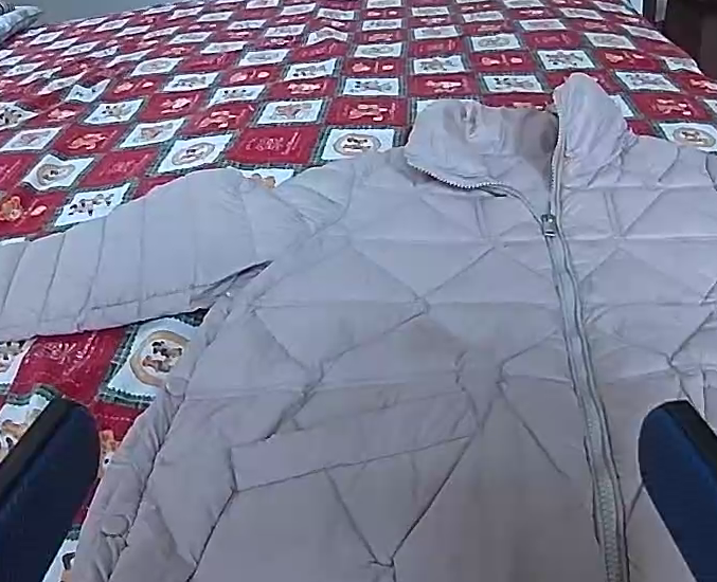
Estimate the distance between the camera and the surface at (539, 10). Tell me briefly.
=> Roughly 109.4 cm from the viewpoint.
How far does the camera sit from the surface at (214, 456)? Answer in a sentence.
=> I'd estimate 34.2 cm.
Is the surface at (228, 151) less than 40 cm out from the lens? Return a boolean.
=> False
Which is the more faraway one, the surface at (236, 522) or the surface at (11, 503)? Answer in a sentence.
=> The surface at (236, 522) is the more distant one.
